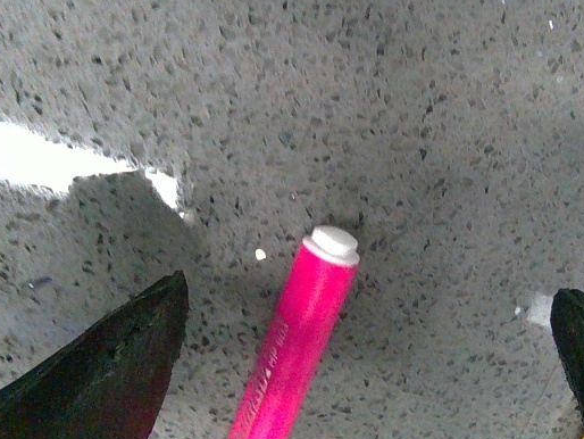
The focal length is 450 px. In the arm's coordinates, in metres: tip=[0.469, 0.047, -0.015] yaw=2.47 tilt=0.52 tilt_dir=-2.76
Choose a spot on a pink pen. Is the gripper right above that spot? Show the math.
Pink pen: pixel (327, 258)
Going straight down, the gripper lands at: (356, 286)
Gap right in the image ≈ -0.008 m
Gap up in the image ≈ 0.008 m
Image right, in the arm's axes = (cos(yaw), sin(yaw)) = (cos(2.47), sin(2.47)) = (-0.783, 0.622)
Image up, in the arm's axes = (-sin(yaw), cos(yaw)) = (-0.622, -0.783)
Move = gap right × image right + gap up × image up = -0.008 × (-0.783, 0.622) + 0.008 × (-0.622, -0.783) = (0.001, -0.011) m
Target = tip + move = (0.469, 0.047) + (0.001, -0.011) = (0.470, 0.036) m
Length of the move = √(0.001² + (-0.011)²) = 0.011 m
Lined up (within 0.02 m)? 0.011 < 0.02, so yes
